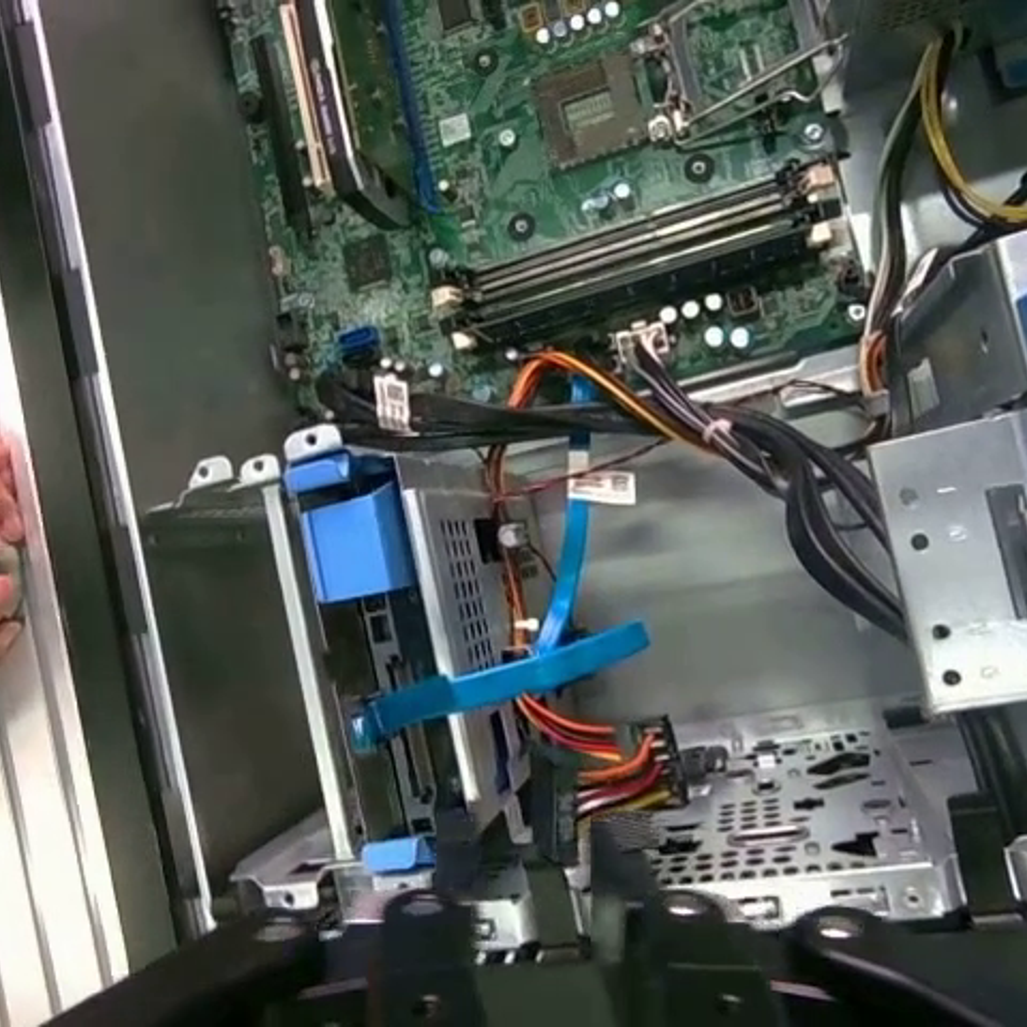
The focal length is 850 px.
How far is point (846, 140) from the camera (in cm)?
33.1
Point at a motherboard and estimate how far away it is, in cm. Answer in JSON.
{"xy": [499, 180], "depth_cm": 36.5}
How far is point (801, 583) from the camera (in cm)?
34.6
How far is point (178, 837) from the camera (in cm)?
24.0
